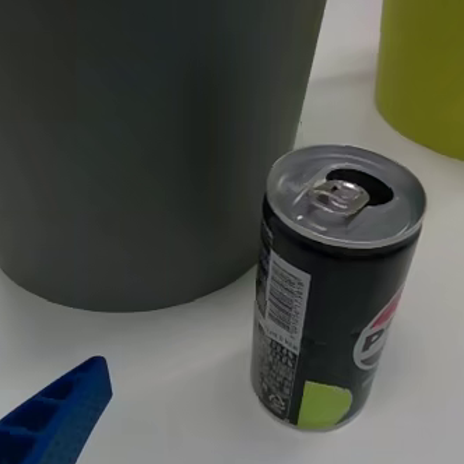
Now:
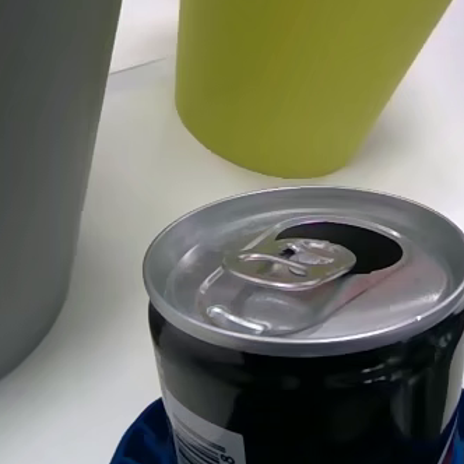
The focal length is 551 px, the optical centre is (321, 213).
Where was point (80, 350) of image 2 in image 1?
hidden
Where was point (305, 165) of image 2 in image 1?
out of view
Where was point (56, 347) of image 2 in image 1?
hidden
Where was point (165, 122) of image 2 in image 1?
[364, 116]
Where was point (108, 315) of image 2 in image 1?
hidden
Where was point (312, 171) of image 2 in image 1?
out of view
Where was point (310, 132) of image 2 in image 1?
out of view
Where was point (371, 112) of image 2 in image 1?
out of view
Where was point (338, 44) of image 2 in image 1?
out of view
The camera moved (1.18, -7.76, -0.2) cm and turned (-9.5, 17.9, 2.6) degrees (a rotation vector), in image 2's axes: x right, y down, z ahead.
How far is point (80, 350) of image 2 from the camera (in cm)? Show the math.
Same point in image 1: hidden, so can't triangulate
Estimated depth ≈ 27.0 cm
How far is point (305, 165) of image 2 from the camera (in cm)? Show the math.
Same point in image 1: out of view, so can't triangulate
Estimated depth ≈ 39.8 cm
